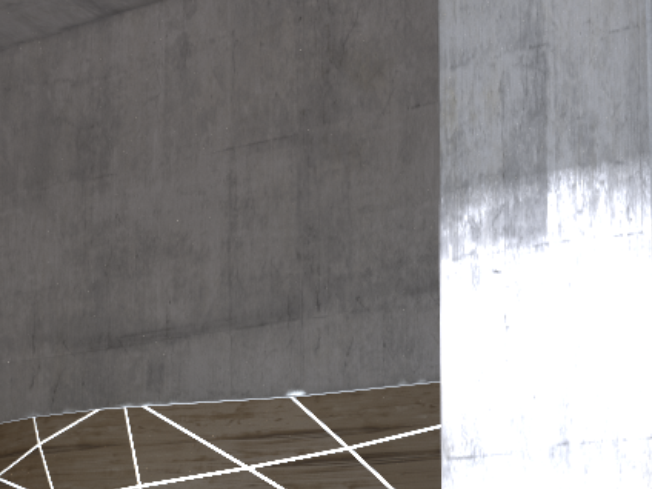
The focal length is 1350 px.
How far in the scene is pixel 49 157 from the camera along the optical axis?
797cm

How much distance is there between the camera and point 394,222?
6.62 metres

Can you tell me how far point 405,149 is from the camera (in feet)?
21.9

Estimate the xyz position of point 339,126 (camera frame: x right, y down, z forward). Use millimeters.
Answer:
(68, -569, 6933)

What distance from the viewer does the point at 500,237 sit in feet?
7.94

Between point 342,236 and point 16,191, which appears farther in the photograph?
point 16,191

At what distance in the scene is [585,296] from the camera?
2305 mm

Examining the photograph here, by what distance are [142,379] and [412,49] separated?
220 cm

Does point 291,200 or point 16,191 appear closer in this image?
point 291,200

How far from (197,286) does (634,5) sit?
4.97 m

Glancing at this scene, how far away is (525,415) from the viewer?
7.56 ft

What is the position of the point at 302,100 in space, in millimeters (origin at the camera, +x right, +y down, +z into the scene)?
(-117, -710, 7097)

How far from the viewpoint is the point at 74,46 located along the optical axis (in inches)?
317

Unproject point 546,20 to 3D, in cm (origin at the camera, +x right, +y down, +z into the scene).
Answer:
(39, -39, 248)

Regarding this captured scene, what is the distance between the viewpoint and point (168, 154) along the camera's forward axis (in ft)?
24.6

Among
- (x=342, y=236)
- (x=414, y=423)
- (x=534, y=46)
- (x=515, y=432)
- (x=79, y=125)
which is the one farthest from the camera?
(x=79, y=125)

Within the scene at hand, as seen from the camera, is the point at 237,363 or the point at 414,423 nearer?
the point at 414,423

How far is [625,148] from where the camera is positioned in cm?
234

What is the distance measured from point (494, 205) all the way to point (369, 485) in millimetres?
4035

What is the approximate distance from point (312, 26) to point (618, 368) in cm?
513

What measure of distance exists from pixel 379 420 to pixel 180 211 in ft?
5.71

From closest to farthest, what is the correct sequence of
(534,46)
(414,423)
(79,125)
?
(534,46)
(414,423)
(79,125)

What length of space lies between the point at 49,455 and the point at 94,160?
1.73m
